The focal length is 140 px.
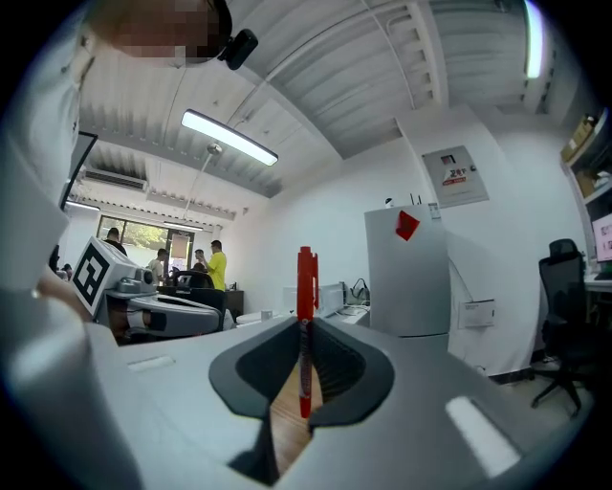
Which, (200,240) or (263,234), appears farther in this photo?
(200,240)

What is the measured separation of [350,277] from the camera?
5.383 feet

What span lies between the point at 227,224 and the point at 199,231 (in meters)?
1.10

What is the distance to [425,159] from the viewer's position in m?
1.05

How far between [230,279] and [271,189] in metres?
2.59

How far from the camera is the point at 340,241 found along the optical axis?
178.9 cm

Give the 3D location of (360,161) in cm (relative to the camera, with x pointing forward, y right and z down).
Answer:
(175.5, 72.4, -114.4)

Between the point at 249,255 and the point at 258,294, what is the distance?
3.087 ft

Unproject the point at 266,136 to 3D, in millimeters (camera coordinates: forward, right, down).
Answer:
(1660, -569, -1478)

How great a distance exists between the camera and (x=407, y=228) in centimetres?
80.5

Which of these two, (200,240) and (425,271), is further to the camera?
(200,240)

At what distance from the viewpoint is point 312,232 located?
2.10 metres

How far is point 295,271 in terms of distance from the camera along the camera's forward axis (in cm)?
220.5

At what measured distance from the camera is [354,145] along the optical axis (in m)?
1.85

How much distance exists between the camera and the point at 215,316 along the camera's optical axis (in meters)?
0.14

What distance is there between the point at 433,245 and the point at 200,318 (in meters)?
1.06
